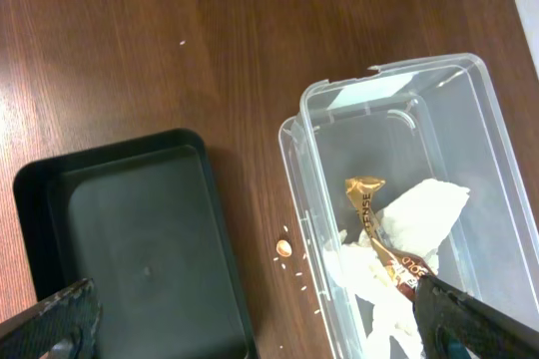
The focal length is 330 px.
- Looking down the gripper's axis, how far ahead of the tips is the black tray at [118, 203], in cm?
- 23.4 cm
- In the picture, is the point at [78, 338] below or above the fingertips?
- below
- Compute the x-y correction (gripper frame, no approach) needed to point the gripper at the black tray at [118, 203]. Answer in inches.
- left: 6.1 in / down: 4.2 in
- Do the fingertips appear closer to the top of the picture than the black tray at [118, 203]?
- no
